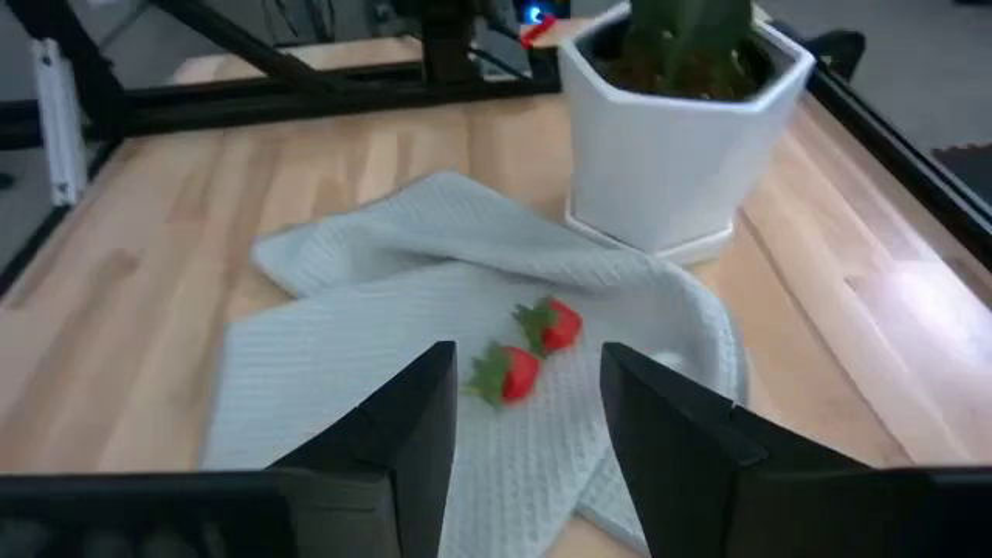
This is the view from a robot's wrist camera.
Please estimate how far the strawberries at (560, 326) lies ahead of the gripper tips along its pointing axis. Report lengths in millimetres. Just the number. 181
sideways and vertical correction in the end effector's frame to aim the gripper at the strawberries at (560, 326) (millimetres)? right: 30, then down: 81
